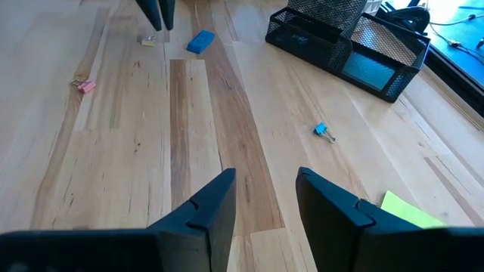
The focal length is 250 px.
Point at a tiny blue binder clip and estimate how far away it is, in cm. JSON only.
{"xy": [321, 131], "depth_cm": 26.6}
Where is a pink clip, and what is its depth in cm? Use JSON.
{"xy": [88, 85], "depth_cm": 26.4}
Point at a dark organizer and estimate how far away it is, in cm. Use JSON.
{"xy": [367, 50], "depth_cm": 38.8}
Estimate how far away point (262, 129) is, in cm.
26.2
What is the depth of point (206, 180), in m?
0.214
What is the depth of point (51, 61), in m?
0.281
